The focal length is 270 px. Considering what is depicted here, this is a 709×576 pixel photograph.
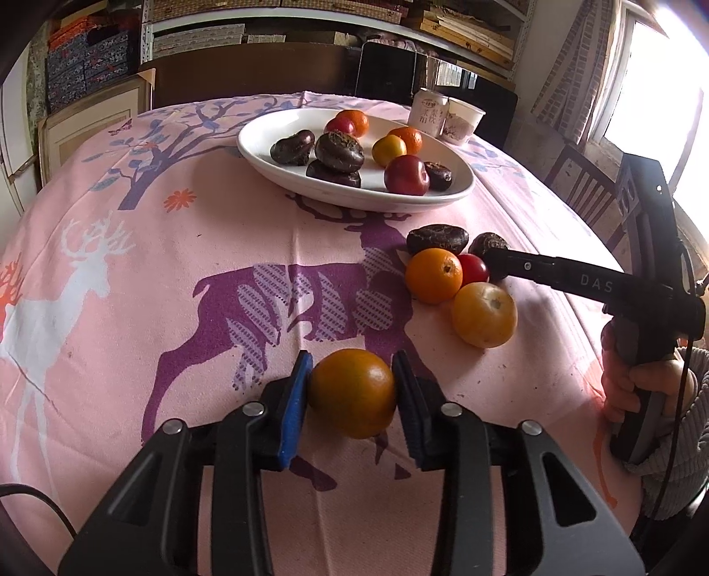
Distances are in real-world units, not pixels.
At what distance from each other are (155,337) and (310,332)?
91mm

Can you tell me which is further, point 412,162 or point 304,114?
point 304,114

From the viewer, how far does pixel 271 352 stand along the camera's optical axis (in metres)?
0.13

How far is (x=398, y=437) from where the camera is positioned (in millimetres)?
117

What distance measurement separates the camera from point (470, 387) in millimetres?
139

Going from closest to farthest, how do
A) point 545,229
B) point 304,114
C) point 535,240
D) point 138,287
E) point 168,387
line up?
point 168,387
point 138,287
point 535,240
point 545,229
point 304,114

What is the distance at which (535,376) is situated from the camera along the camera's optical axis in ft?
0.49

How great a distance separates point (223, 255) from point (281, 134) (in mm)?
206

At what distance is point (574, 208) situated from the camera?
67.4 cm

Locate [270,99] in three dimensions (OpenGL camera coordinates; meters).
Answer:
(-0.160, 0.381, -0.425)

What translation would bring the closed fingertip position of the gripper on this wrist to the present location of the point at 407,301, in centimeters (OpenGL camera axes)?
(3.7, 2.8, -4.2)

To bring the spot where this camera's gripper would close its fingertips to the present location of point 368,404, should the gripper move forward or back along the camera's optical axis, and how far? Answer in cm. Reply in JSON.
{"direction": "back", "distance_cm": 3.7}

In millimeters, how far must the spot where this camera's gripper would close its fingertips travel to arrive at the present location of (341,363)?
30

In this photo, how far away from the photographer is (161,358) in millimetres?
117

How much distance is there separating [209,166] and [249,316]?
196 millimetres

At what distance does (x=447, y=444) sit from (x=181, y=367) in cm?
12.5

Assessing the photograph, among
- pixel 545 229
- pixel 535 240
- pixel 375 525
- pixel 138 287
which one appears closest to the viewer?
pixel 375 525

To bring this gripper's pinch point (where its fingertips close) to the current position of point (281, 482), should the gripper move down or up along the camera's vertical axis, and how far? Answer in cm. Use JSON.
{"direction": "down", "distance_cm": 4.8}

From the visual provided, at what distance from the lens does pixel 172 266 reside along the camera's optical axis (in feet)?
0.51

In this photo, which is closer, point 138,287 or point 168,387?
point 168,387

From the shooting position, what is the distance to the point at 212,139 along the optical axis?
11.19 inches

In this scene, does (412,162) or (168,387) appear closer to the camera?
(168,387)

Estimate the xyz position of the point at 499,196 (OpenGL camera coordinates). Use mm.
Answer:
(201, 130, -316)

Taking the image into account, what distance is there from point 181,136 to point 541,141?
5.380 feet

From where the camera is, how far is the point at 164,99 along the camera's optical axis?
0.69 m

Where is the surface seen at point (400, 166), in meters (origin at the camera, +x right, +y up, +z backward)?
(0.041, 0.103, -0.207)

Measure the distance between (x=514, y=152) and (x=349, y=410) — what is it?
5.791ft
